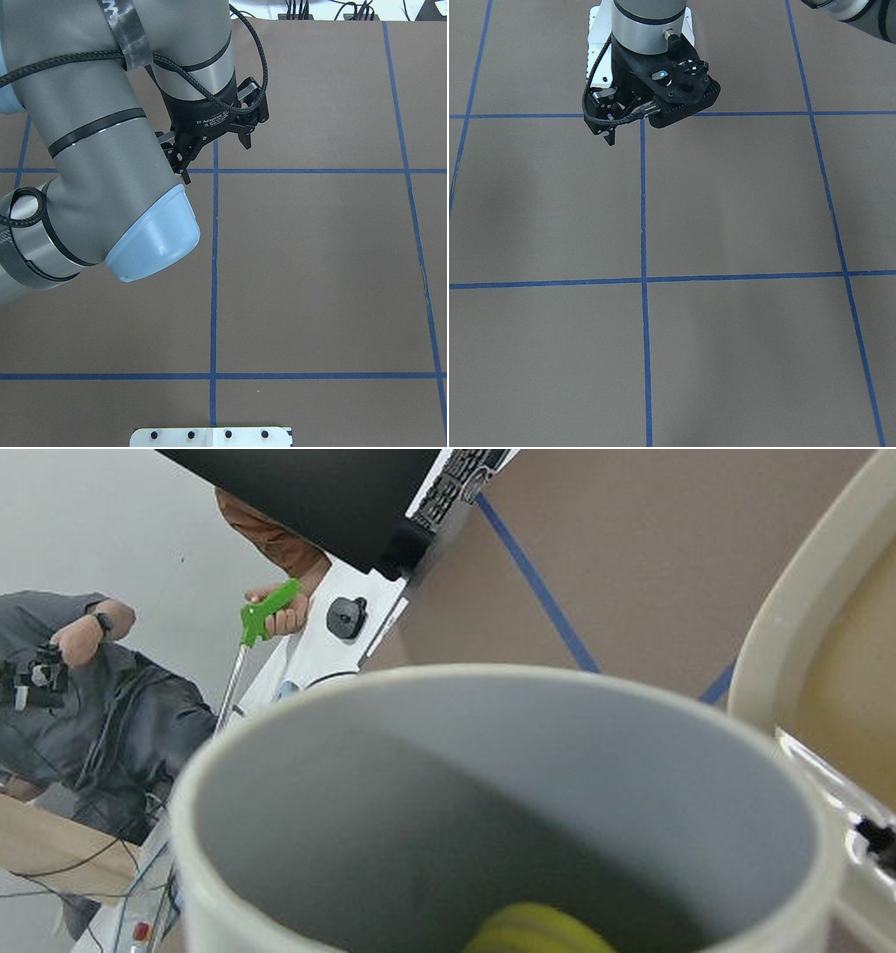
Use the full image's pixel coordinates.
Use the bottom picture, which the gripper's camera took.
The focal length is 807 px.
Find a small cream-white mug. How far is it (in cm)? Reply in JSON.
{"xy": [427, 831], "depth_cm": 15.0}
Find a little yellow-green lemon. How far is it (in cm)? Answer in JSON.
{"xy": [545, 943], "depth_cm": 13.0}
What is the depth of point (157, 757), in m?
1.805
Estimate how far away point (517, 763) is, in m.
0.147
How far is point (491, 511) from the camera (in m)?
0.733
